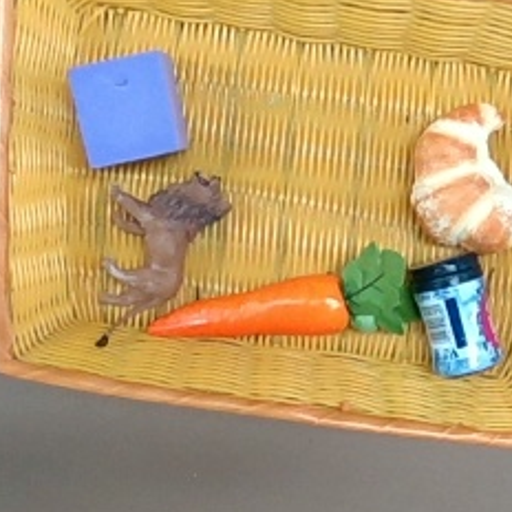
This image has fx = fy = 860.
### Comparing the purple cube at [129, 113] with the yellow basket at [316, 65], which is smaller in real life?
the purple cube

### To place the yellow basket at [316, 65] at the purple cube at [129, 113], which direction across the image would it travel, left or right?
left

